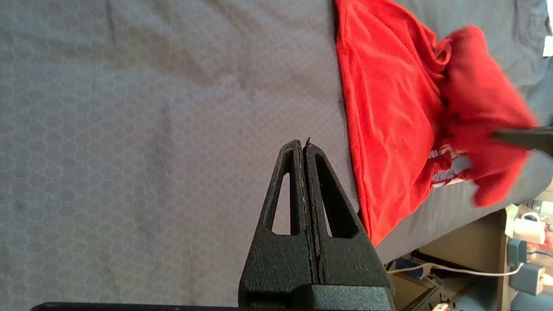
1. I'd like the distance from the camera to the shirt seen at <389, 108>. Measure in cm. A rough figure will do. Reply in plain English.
The distance between the lens and the shirt seen at <389, 108> is 34 cm.
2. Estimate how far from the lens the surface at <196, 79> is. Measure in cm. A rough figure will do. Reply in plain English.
The surface at <196, 79> sits 20 cm from the camera.
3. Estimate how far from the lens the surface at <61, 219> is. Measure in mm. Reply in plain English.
The camera sees the surface at <61, 219> at a depth of 155 mm.
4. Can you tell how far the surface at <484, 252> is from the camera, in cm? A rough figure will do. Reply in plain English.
The surface at <484, 252> appears at a camera distance of 108 cm.
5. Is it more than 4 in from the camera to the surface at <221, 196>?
Yep
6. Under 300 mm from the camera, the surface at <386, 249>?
Nope
